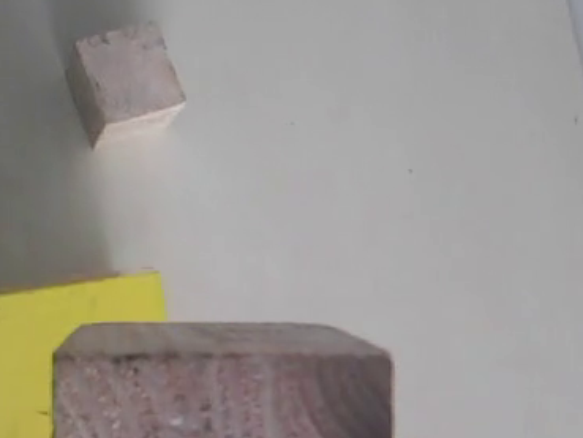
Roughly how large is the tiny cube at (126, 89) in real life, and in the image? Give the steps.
Physical span ≈ 4.4 cm
Opposite edges: (110, 32), (138, 131)
Span in pixels = sqrt((138 - 110)^2 + (131 - 32)^2) = 103 px
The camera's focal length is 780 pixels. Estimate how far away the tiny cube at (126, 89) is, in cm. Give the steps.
Depth = focal length * physical span / span in pixels = 780 * 4.4 / 103 = 33.3 cm
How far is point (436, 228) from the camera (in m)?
0.42
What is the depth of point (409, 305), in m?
0.41
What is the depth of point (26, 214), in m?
0.36
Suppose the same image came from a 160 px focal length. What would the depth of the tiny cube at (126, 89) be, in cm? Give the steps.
Depth = focal length * physical span / span in pixels = 160 * 4.4 / 103 = 6.8 cm
